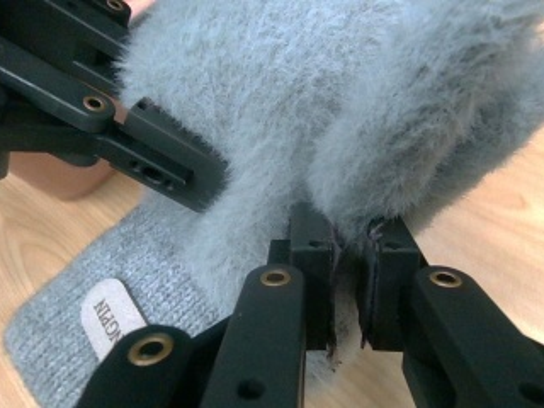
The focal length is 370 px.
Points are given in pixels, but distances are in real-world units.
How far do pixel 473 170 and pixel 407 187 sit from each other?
0.70 inches

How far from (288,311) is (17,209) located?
0.290 metres

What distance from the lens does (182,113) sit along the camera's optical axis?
0.115m

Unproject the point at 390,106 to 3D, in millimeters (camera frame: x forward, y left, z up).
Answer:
(75, -25, 20)

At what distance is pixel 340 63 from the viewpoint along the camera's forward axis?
83 mm

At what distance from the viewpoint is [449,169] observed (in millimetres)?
86

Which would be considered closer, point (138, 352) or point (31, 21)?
point (138, 352)

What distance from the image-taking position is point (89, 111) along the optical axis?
95 millimetres

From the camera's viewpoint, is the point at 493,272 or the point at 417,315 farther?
the point at 493,272

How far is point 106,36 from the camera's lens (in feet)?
0.388

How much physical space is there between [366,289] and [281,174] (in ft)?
0.116

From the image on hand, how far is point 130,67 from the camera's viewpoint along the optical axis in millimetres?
119

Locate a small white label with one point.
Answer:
(113, 320)

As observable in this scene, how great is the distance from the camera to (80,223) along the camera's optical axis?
0.872ft

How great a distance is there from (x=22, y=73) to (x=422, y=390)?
0.111 meters

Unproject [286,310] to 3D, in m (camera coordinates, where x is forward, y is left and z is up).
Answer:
(0.061, -0.003, -0.018)

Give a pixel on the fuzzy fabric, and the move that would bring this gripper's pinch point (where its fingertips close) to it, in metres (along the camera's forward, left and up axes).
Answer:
[385, 102], offset (-0.035, -0.006, 0.030)

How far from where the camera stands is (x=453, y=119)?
7.4 cm

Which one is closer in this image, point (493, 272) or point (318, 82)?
point (318, 82)
